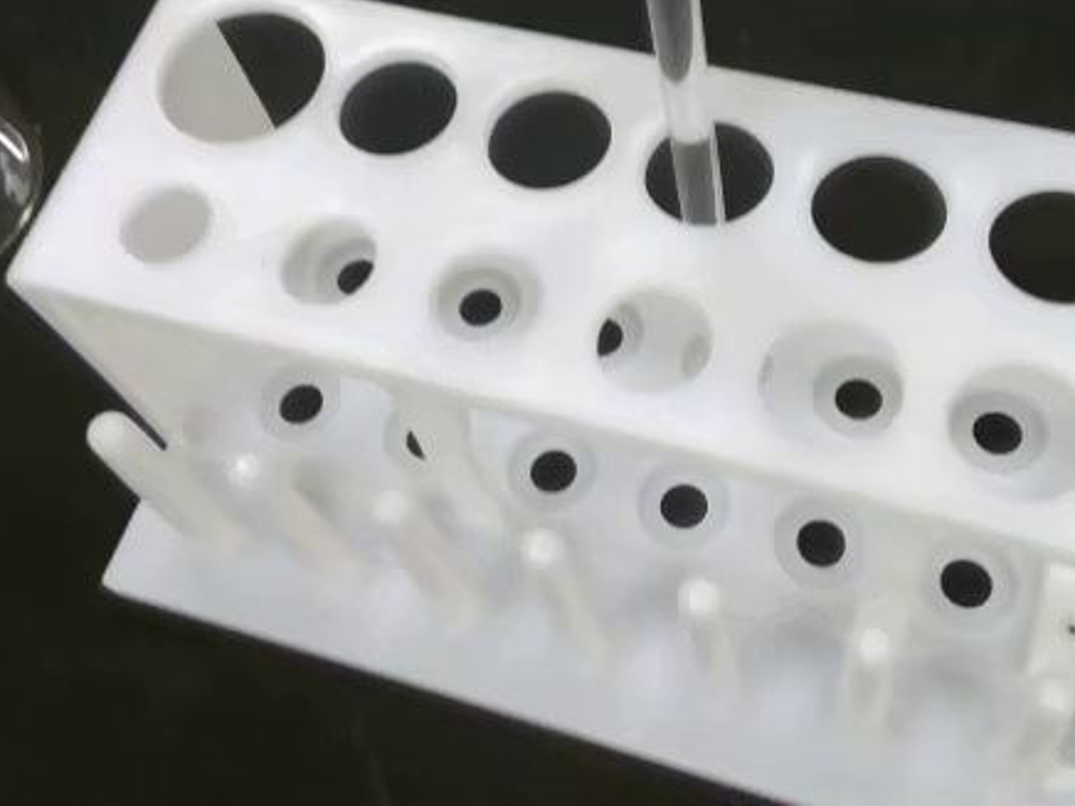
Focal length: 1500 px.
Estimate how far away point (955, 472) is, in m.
0.219
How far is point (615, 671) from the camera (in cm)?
29.3
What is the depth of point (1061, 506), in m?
0.215
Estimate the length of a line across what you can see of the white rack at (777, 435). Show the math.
True size ≈ 13.1 cm
Edges: (637, 753), (765, 78)
Size in the image = sqrt((765 - 637)^2 + (753 - 78)^2) = 687 px
